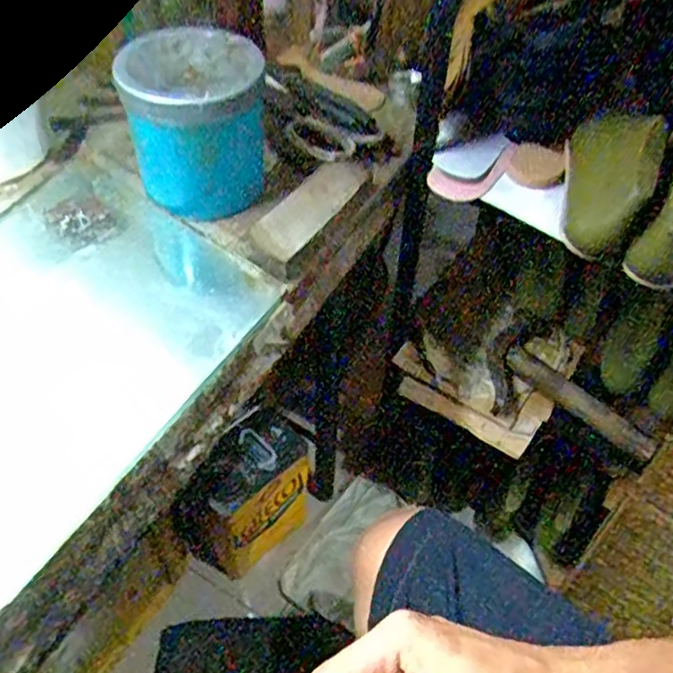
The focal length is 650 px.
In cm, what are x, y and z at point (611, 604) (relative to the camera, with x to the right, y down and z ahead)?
(36.7, 35.7, 86.4)

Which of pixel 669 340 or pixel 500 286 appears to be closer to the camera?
pixel 669 340

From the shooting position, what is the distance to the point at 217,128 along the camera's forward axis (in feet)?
1.741

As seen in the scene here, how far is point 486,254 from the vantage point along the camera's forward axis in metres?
0.850

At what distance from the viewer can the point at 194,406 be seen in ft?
1.557

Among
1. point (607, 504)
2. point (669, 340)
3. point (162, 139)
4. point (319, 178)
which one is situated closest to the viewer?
point (162, 139)

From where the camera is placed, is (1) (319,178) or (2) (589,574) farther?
(2) (589,574)

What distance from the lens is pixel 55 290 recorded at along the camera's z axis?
1.772ft

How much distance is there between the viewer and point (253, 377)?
541 millimetres

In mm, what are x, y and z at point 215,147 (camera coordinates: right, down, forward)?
(-102, -159, 547)

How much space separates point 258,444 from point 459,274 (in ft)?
1.189

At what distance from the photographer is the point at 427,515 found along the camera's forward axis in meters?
0.598

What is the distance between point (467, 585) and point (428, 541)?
0.051 metres

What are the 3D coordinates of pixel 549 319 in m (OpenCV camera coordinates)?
(0.285, -0.023, 0.868)

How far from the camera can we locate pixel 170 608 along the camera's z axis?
96.5 centimetres

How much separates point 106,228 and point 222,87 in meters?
0.165

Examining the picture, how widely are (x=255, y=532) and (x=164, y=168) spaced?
0.616 m

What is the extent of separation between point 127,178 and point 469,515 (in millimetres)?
742

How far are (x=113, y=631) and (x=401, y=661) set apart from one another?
0.744m

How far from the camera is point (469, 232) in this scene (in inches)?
33.11

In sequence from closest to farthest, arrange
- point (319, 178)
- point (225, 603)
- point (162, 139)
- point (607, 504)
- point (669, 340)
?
point (162, 139) → point (319, 178) → point (669, 340) → point (607, 504) → point (225, 603)

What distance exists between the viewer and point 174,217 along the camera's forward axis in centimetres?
59.0

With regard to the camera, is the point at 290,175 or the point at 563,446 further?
the point at 563,446
